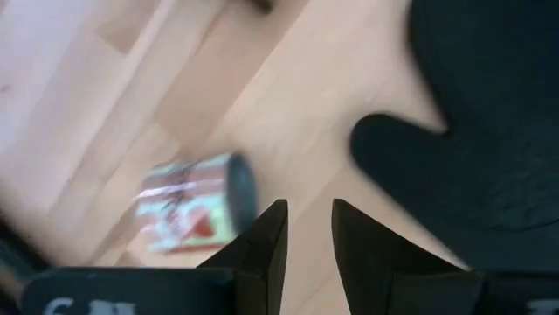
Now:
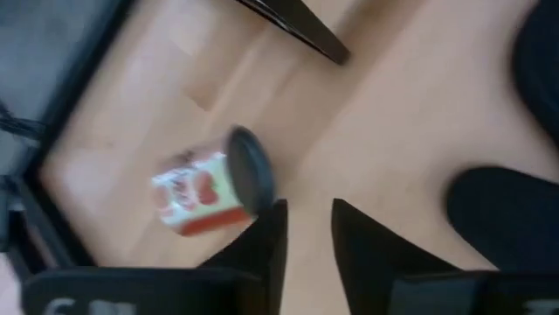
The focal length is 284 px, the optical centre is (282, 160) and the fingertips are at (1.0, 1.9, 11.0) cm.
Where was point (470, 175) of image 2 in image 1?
[366, 122]
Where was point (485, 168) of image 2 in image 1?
[376, 115]
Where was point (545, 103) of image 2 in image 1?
[428, 61]
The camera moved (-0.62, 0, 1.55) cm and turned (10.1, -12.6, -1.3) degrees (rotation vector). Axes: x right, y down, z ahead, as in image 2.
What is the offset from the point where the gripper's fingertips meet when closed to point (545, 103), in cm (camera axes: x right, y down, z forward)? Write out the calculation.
Same point in image 1: (428, 61)
Lens distortion: small
Corrected for the turn = (428, 61) rotated by (-10.1, 12.6, 1.3) degrees = (511, 108)
Parallax in x = 511 - 545 = -34 px
Pixels from centre = 511 - 282 = 229 px
Depth = (focal length · move right - pixels from centre · move ahead) / parallax = (284 · (-0.62) - 229 · 1.55) / (-34) = (-176.08 - 354.95) / (-34) = -531.03 / (-34) = 15.6 cm
Right of the camera ≈ 14.7 cm
Down from the camera ≈ -3.2 cm
From the fingertips = (right, down, depth) - fingertips = (14.7, -3.2, 15.6) - (1.0, 1.9, 11.0) = (13.7, -5.1, 4.6) cm
Between the fingers? no
